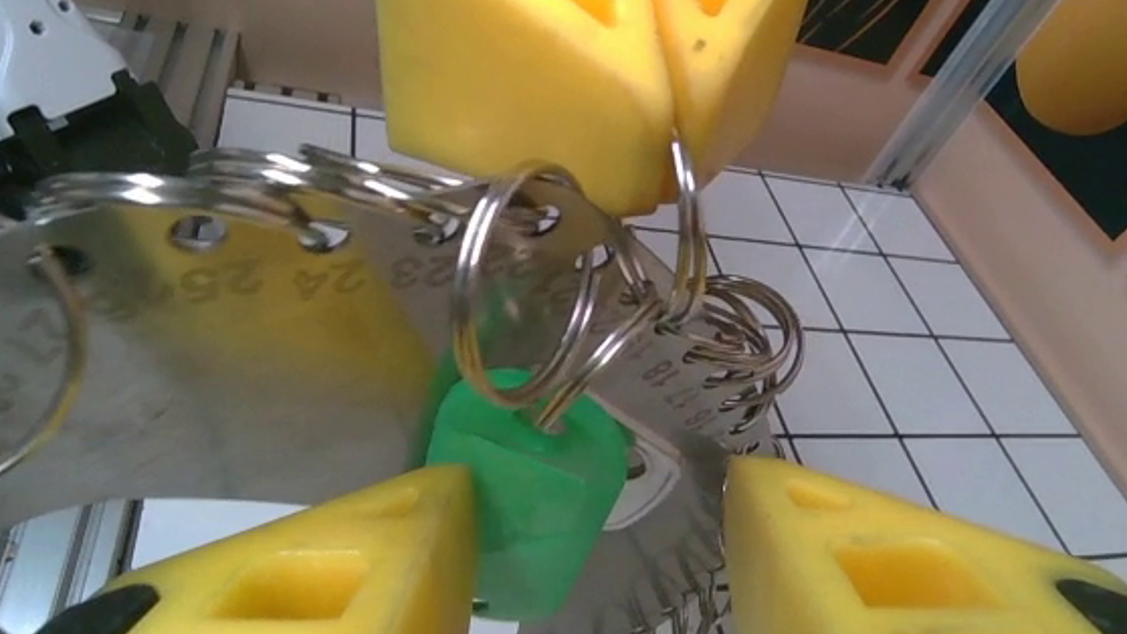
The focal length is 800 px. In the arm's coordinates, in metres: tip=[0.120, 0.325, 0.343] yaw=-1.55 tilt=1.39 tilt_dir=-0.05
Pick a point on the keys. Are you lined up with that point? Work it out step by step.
Keys: pixel (530, 499)
Going straight down, the gripper lands at: (600, 502)
Offset right in the image: about -0.008 m
Offset up in the image: about -0.001 m
Image right, in the arm's axes = (cos(yaw), sin(yaw)) = (cos(-1.55), sin(-1.55)) = (0.021, -1.000)
Image up, in the arm's axes = (-sin(yaw), cos(yaw)) = (1.000, 0.021)
Move = offset right * image right + offset up * image up = -0.008 * (0.021, -1.000) + (-0.001) * (1.000, 0.021) = (-0.001, 0.008) m
Goal = tip + move = (0.120, 0.325) + (-0.001, 0.008) = (0.119, 0.333) m
Length of the move = sqrt((-0.001)^2 + 0.008^2) = 0.008 m
Lined up (within 0.02 m)? 0.008 < 0.02, so yes
